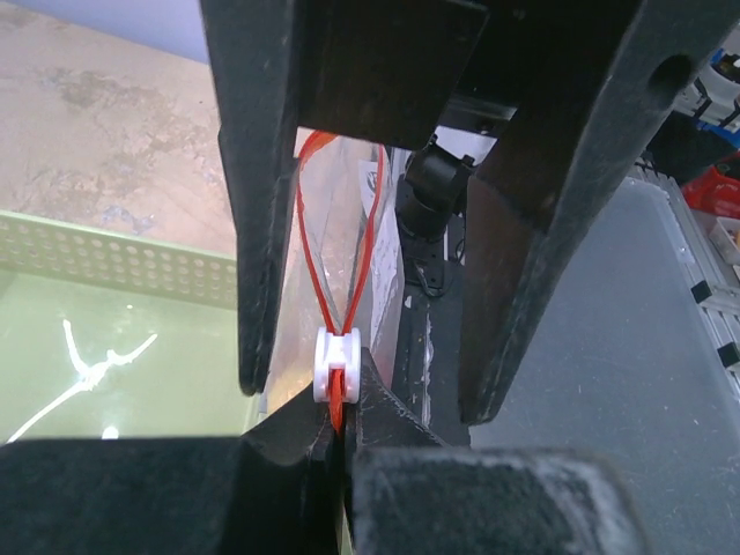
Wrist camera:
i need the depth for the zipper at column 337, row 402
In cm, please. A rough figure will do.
It's 10cm away.
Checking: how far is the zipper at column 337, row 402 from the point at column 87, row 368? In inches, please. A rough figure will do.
Estimated: 16in.
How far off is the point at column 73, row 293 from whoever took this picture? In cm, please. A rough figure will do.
The camera is 43cm from the point at column 73, row 293.
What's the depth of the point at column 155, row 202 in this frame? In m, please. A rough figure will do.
That's 0.53m.
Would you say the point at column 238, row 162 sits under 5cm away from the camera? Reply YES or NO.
NO.
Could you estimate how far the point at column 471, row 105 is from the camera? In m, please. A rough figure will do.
The point at column 471, row 105 sits about 0.13m away.
